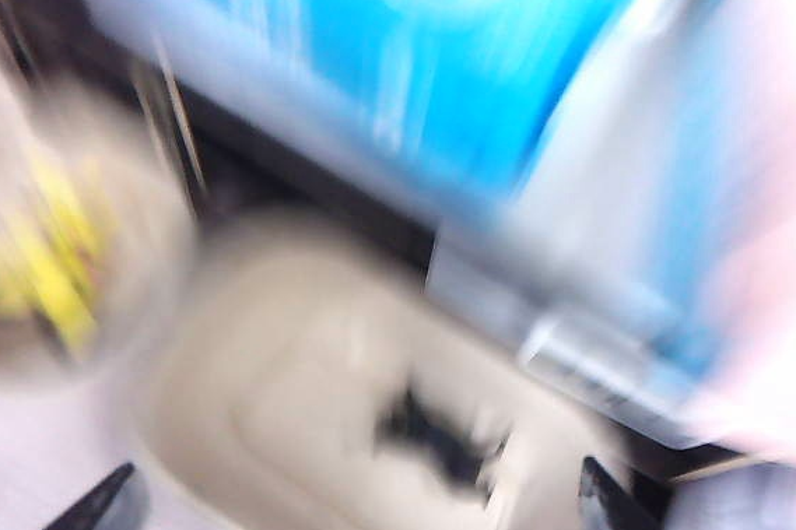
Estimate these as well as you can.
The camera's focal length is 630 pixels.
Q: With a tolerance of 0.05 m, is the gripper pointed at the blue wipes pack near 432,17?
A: yes
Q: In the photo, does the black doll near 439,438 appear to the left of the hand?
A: no
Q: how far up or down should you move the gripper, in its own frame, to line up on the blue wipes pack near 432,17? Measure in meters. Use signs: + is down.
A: -0.036
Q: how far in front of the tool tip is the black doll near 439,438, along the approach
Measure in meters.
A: 0.131
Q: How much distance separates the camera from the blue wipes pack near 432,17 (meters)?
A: 0.188
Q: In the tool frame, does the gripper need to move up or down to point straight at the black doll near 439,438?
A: down
